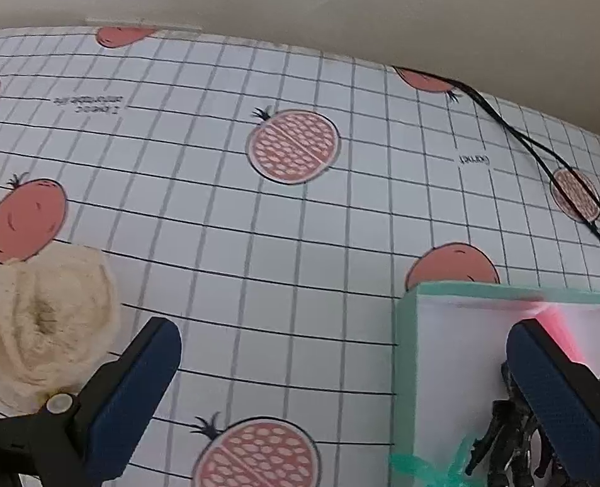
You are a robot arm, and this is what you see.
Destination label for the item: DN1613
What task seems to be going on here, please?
Possibly picking up or sorting small items.
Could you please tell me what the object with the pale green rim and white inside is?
It is an open box or tray.
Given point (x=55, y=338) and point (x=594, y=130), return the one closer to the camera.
Of point (x=55, y=338) and point (x=594, y=130), the one in front from the camera's view is point (x=55, y=338).
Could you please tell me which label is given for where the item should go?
The item should go to the place labelled DN1613.
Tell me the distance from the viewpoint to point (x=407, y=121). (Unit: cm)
In this image, the depth of point (x=407, y=121) is roughly 28.7 cm.
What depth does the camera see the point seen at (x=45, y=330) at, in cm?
The depth of the point seen at (x=45, y=330) is 15.0 cm.
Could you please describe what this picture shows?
Two dark blue gripper fingers are above a white grid-patterned surface printed with pink fruit, with a crumpled cream item on the left and a green-rimmed container holding a few items on the right.
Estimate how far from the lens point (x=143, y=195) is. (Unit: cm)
Point (x=143, y=195) has a depth from the camera of 23.1 cm.
